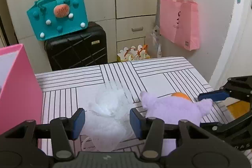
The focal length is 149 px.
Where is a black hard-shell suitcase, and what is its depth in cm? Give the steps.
Pixel: (76, 51)
Opposite edges: (44, 49), (106, 41)
Size in the image = sqrt((106 - 44)**2 + (49 - 41)**2) = 63 px
Actual size ~ 35.5 cm
Distance = focal length * actual size / size in the image = 149 * 35.5 / 63 = 84.0 cm
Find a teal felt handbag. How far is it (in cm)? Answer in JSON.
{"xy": [58, 16], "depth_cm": 66.6}
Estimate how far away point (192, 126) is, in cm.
8.2
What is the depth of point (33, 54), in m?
0.96
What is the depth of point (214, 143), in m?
0.06
